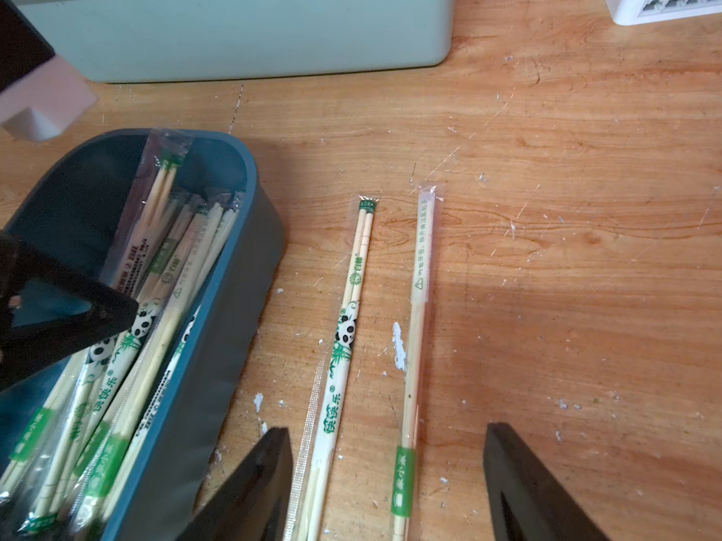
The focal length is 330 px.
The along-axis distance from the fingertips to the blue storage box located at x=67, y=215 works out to 157 millimeters.
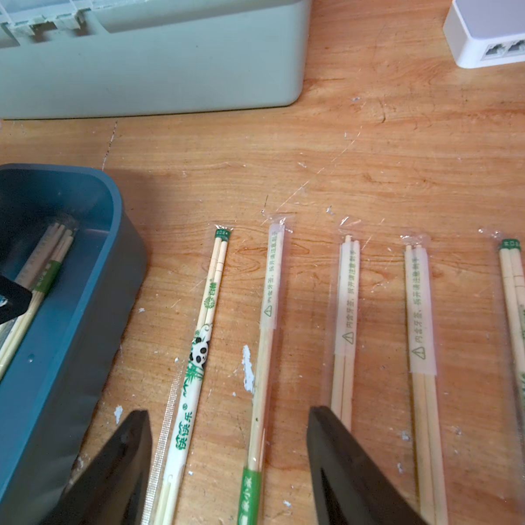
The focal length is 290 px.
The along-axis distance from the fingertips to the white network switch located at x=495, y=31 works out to 236 millimeters.
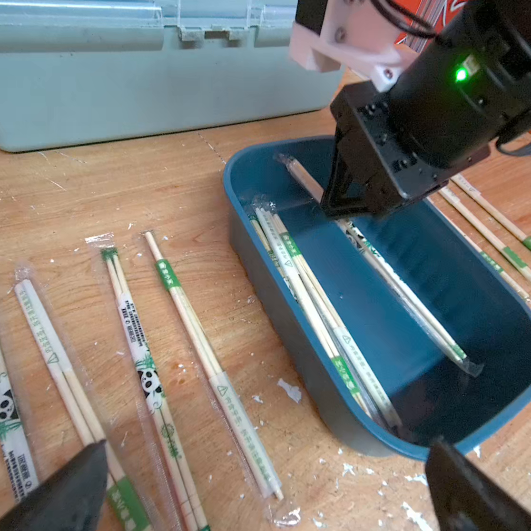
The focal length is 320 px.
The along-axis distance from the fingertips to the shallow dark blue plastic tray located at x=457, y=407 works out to 103 millimeters.
